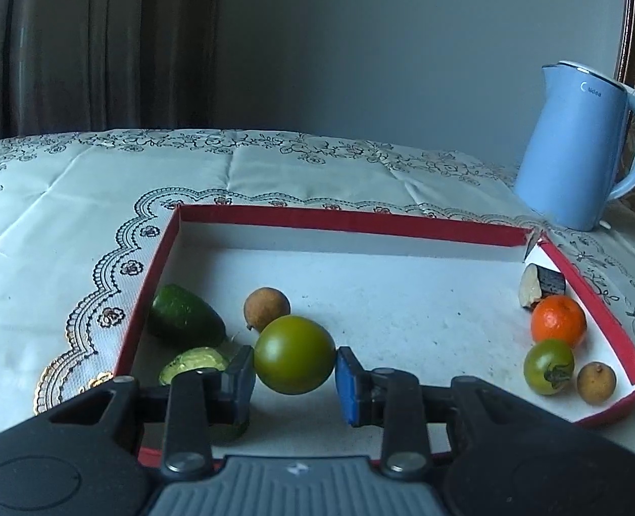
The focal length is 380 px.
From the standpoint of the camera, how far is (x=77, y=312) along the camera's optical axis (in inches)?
7.74

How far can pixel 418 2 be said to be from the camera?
0.883m

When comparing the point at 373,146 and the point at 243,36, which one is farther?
the point at 243,36

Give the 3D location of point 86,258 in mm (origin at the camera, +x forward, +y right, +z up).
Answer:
(240, -169, 0)

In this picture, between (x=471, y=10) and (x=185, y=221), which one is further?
(x=471, y=10)

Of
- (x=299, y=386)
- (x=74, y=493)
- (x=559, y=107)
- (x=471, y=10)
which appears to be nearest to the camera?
(x=74, y=493)

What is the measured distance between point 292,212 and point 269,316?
98mm

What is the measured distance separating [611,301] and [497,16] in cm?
93.6

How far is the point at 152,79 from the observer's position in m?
0.941

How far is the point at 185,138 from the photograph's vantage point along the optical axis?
0.488 m

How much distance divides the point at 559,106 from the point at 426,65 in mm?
659

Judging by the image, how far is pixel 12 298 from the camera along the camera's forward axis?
19.0 centimetres

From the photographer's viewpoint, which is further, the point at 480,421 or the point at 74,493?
the point at 480,421

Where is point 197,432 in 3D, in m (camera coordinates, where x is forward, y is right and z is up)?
(0.070, -0.025, -0.037)

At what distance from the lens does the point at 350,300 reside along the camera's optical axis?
0.797 feet

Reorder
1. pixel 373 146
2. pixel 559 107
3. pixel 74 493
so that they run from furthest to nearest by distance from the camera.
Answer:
pixel 373 146 → pixel 559 107 → pixel 74 493

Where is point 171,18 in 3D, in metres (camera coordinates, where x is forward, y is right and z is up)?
(0.880, -0.416, 0.705)

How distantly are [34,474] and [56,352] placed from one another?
0.516ft

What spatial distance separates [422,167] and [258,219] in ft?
1.105

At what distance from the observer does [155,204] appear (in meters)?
0.323

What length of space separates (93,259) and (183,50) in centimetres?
101.7

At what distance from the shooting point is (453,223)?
0.973 ft

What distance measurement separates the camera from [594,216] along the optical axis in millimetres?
443
